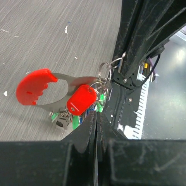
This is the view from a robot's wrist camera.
What's the fingertip-to-target distance if the target is the red-tagged key at x=81, y=99 in inches?
Answer:
Measured at the fingertips, my distance to the red-tagged key at x=81, y=99 is 1.5 inches.
